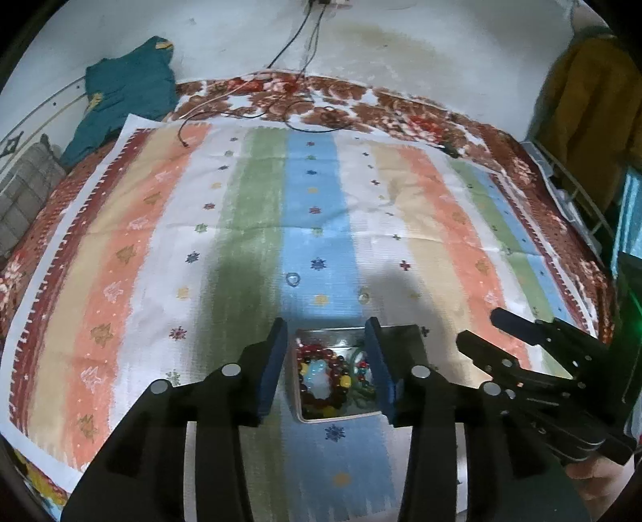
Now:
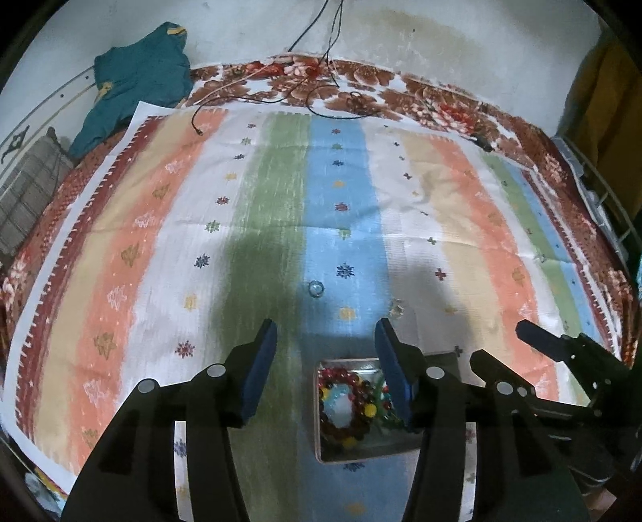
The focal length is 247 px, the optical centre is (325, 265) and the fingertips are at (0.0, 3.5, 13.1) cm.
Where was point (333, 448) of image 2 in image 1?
[314, 417]
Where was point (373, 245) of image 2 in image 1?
[343, 242]
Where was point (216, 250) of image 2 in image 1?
[205, 248]
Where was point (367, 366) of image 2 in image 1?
[340, 342]
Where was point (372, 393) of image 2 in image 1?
[346, 367]
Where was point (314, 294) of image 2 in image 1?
[292, 284]
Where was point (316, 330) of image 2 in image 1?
[294, 314]
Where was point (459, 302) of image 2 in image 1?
[423, 289]
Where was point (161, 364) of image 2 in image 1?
[156, 348]
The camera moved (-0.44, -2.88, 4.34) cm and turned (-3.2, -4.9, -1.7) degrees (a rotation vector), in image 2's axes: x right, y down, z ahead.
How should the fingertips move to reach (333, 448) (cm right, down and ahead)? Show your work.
Match in image 1: (314, 417)
Lens distortion: too large to triangulate
Estimated depth ≈ 19.2 cm
Right of the camera ≈ 0.7 cm
Down from the camera ≈ 17.8 cm
Offset = (right, down, depth) - fingertips = (0.7, 17.8, 19.2) - (0.0, 3.5, 13.1) = (0.7, 14.3, 6.1) cm
Between the fingers? no
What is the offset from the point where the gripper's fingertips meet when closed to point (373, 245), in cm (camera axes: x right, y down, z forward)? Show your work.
Match in image 1: (343, 242)
Lens distortion: small
With the camera's turn undone = (343, 242) rotated by (3.2, 4.9, 1.7) degrees = (366, 229)
Parallax in y = 229 - 245 = -16 px
Pixels from centre = 229 - 265 = -36 px
Depth = (focal length · move down - pixels from centre · move ahead) / parallax = (247 · (-2.88) - (-36) · 4.34) / (-16) = (-711.36 - (-156.24)) / (-16) = -555.12 / (-16) = 34.7 cm
Right of the camera ≈ 6.9 cm
Down from the camera ≈ -2.8 cm
Offset = (right, down, depth) - fingertips = (6.9, -2.8, 34.7) - (0.0, 3.5, 13.1) = (6.9, -6.3, 21.6) cm
Between the fingers? no
